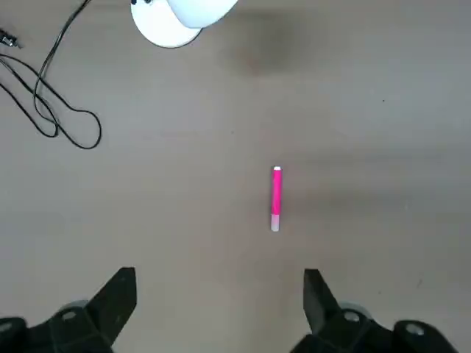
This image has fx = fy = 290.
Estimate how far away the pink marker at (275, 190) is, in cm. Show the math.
True span ≈ 13.4 cm
Endpoints: (274, 231), (277, 166)
Apparent span = √((277 - 274)² + (231 - 166)²) = 65 px
Depth = focal length × true span / apparent span = 290 × 13.4 / 65 = 59.8 cm
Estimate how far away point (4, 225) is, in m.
0.60
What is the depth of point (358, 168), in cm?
57.3
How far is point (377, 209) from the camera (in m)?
0.58
